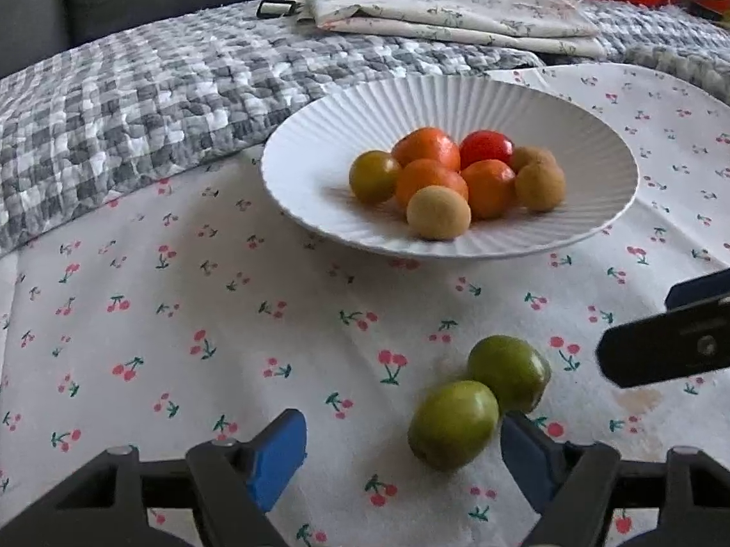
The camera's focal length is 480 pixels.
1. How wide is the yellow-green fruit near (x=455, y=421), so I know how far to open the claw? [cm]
I'd put it at 2.7 cm.
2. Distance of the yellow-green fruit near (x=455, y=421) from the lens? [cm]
15.8 cm.
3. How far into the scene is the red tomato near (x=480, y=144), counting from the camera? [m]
Maybe 0.266 m.
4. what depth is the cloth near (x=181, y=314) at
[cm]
That's 22.3 cm.
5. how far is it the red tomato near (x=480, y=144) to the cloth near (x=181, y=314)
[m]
Estimated: 0.190 m.
